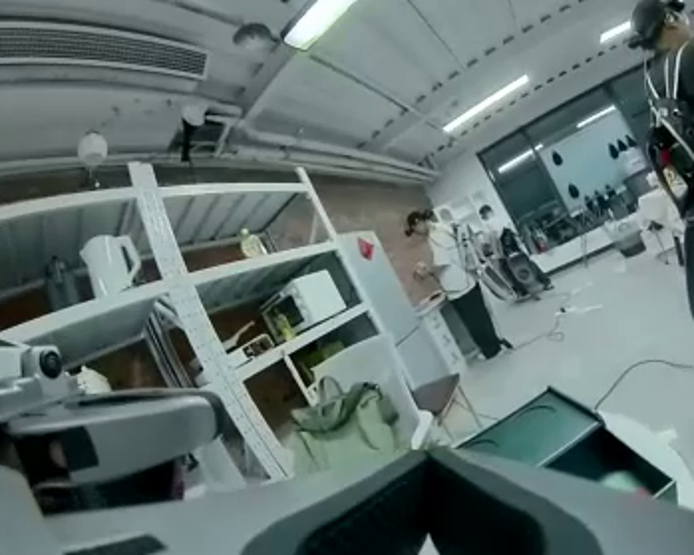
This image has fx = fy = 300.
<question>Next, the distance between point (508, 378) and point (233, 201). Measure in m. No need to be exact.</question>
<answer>Around 2.18 m.</answer>
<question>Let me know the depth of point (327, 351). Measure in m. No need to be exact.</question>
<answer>Roughly 1.83 m from the viewpoint.</answer>
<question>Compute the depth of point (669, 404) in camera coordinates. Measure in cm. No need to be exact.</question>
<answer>It's 73 cm away.</answer>
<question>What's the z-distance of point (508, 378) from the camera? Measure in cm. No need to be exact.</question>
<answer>Depth: 193 cm.</answer>
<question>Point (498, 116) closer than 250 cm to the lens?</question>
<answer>No</answer>
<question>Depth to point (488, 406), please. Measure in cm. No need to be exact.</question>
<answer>It's roughly 174 cm from the lens.</answer>
